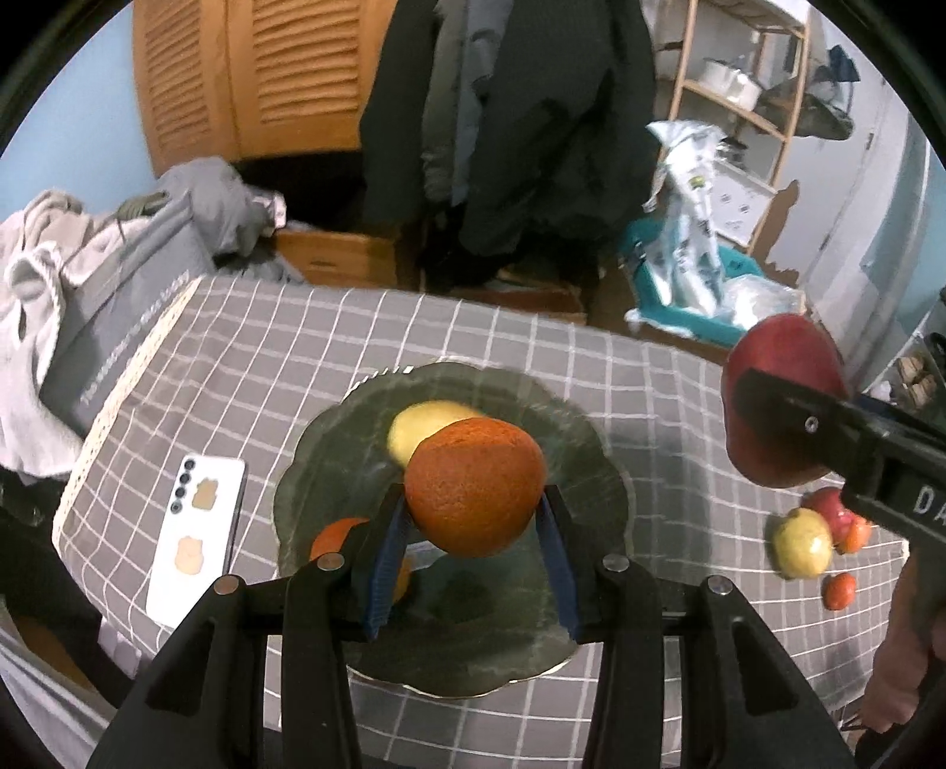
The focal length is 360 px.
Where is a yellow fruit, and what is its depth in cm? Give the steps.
Pixel: (423, 423)
Opposite edges: (387, 450), (457, 403)
Size in pixels = √((457 - 387)² + (450 - 403)²) = 84 px
Physical size ≈ 6.3 cm
Distance = focal length × physical size / size in pixels = 360 × 6.3 / 84 = 27.0 cm
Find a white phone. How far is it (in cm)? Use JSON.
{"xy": [197, 521], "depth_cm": 22.6}
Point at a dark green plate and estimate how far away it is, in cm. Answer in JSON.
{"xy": [591, 449], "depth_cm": 26.2}
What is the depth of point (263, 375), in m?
0.329
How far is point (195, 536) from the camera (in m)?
0.217
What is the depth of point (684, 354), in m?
0.358
